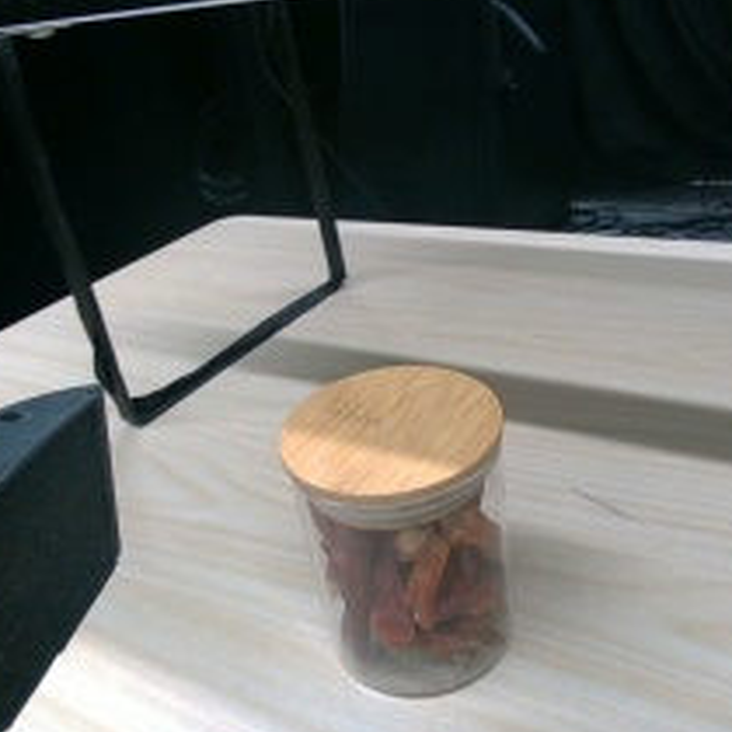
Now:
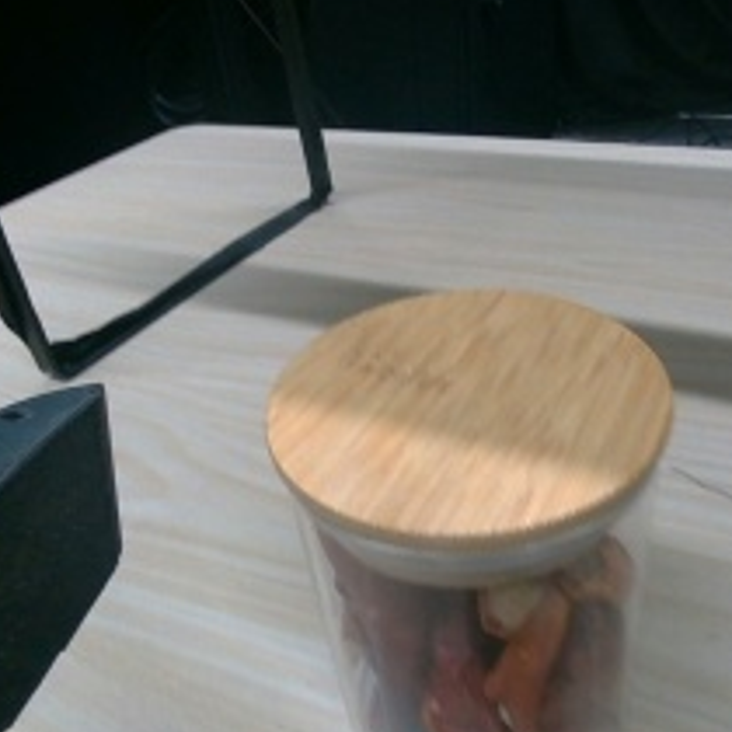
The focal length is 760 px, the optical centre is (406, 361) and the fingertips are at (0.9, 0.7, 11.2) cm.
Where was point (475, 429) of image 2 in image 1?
[391, 444]
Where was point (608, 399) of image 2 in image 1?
[467, 428]
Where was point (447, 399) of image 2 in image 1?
[379, 429]
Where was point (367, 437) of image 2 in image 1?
[333, 449]
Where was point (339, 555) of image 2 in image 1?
[320, 519]
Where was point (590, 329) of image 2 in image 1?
[468, 390]
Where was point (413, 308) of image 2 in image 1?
[370, 377]
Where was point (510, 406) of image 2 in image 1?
[413, 432]
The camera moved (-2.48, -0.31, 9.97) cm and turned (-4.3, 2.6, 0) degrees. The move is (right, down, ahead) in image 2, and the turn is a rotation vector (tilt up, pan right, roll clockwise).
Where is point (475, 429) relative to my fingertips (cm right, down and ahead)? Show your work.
Same point in image 1: (391, 444)
Lens distortion: small
Without the rotation = (391, 444) rotated by (4.3, -2.6, 0) degrees = (357, 387)
Parallax in x = 357 − 475 = -118 px
Pixels from centre = 357 − 406 = -49 px
Depth = (focal length × move right − pixels from centre × move ahead) / parallax = (760 × (-2.48) − (-49) × 9.97) / (-118) = (-1884.8 − (-488.53)) / (-118) = -1396.27 / (-118) = 11.8 cm
Right of the camera = (x − centre x) × depth / focal length = (475 − 406) × 11.8 / 760 = 1.1 cm
Down from the camera = (y − centre y) × depth / focal length = (429 − 361) × 11.8 / 760 = 1.1 cm
Offset = (right, down, depth) − fingertips = (1.1, 1.1, 11.8) − (0.9, 0.7, 11.2) = (0.2, 0.4, 0.6) cm
Between the fingers? yes
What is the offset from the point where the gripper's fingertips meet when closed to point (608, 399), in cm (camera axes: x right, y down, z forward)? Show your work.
Same point in image 1: (467, 428)
Lens distortion: small
Without the rotation = (467, 428) rotated by (4.3, -2.6, 0) degrees = (432, 371)
Parallax in x = 432 − 608 = -176 px
Pixels from centre = 432 − 406 = 26 px
Depth = (focal length × move right − pixels from centre × move ahead) / parallax = (760 × (-2.48) − 26 × 9.97) / (-176) = (-1884.8 − 259.22) / (-176) = -2144.02 / (-176) = 12.2 cm
Right of the camera = (x − centre x) × depth / focal length = (608 − 406) × 12.2 / 760 = 3.2 cm
Down from the camera = (y − centre y) × depth / focal length = (399 − 361) × 12.2 / 760 = 0.6 cm
Offset = (right, down, depth) − fingertips = (3.2, 0.6, 12.2) − (0.9, 0.7, 11.2) = (2.3, -0.1, 1.0) cm
Between the fingers? maybe
